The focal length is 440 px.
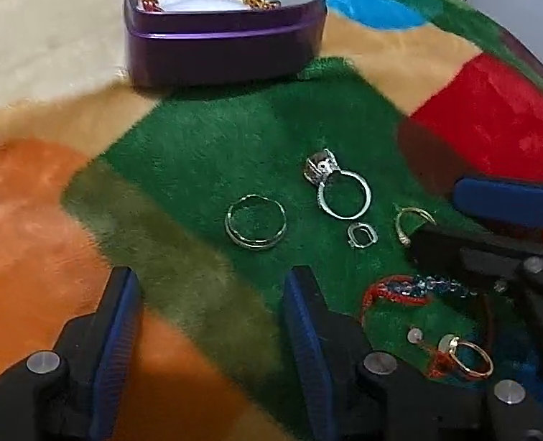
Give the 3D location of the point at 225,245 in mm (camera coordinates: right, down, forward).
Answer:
(-16, 9, 153)

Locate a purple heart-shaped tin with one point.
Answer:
(224, 29)

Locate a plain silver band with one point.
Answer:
[254, 220]

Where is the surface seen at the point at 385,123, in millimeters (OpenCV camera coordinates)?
(54, -44, 199)

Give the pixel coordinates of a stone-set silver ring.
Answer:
[339, 187]

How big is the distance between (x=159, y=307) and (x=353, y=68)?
0.15 meters

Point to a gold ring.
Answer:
[412,221]

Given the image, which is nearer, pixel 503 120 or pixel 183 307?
pixel 183 307

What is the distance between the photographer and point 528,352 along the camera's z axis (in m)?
0.15

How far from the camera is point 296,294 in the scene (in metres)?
0.11

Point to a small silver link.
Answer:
(360,235)

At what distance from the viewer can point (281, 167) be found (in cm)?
17.6

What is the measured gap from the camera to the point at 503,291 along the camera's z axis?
0.418ft

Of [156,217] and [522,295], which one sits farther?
[156,217]

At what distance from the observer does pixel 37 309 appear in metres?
0.10

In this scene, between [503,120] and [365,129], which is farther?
[503,120]

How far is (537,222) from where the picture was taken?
0.16m

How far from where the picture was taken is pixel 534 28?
0.96 metres

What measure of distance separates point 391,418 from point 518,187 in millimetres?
127

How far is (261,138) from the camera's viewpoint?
0.597 ft

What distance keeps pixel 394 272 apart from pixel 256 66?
0.338 feet

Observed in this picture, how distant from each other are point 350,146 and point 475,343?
9.8 cm

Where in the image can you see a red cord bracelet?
(404, 291)
